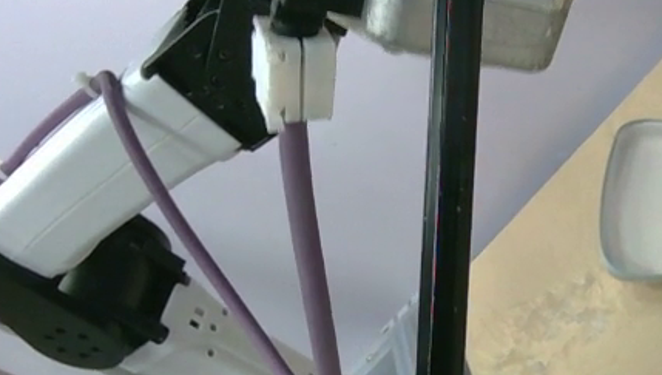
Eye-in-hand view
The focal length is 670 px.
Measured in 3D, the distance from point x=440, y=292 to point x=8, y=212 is 33.6 cm.
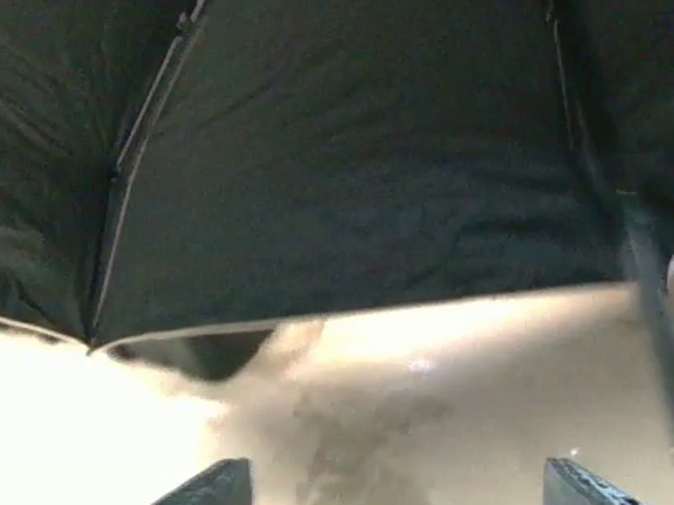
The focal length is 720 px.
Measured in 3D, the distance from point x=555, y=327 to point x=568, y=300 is 3.4 cm.
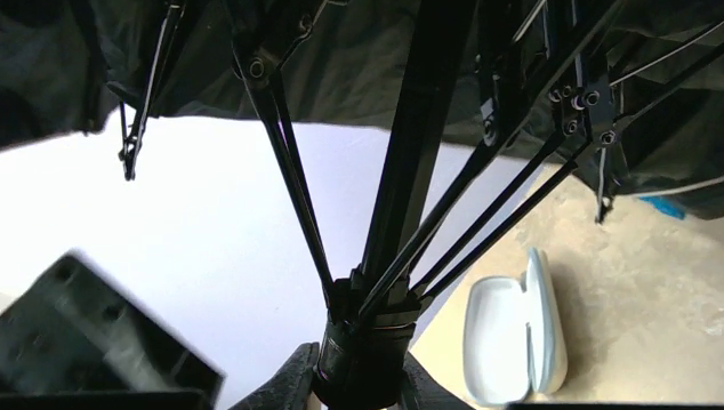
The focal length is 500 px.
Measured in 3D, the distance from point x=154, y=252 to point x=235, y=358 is 21.5 cm.
